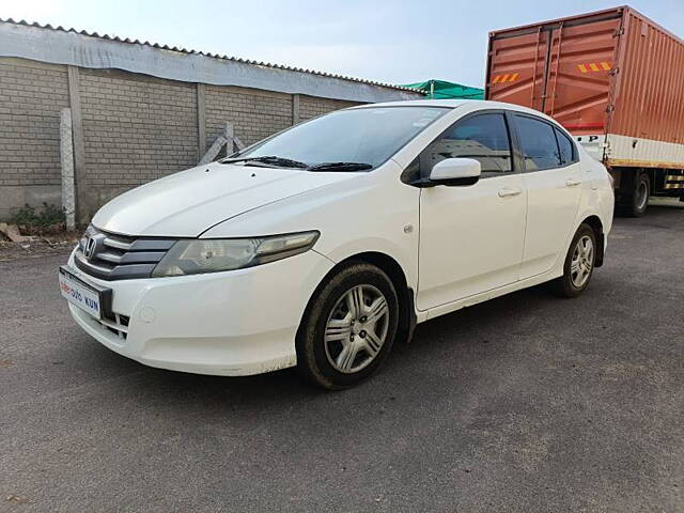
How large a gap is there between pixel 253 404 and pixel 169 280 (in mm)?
808

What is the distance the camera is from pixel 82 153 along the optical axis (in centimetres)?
770

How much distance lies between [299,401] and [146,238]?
112 centimetres

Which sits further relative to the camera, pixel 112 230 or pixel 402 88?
pixel 402 88

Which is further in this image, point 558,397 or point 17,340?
point 17,340

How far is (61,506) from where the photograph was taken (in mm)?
1914

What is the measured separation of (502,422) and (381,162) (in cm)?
152

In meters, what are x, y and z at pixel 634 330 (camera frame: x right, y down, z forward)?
(2.19, 0.56, 3.90)

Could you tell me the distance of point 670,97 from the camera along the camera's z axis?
35.8ft

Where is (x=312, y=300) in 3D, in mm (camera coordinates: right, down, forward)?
(-145, 219, 2568)

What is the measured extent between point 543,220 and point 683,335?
4.26 ft

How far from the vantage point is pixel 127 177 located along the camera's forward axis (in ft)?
27.1

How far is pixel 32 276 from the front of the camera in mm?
5133

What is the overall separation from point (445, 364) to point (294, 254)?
1.36 m

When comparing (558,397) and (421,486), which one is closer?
(421,486)

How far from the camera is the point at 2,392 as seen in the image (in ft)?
8.91

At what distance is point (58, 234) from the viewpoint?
7.27 meters

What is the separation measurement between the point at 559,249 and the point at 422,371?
1872mm

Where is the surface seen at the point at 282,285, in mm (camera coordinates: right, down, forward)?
(-274, 136, 2400)

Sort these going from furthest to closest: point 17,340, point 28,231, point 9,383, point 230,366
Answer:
point 28,231 > point 17,340 > point 9,383 > point 230,366

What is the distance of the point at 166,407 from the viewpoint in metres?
2.62

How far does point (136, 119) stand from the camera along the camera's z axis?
324 inches

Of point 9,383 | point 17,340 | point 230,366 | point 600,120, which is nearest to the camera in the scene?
point 230,366
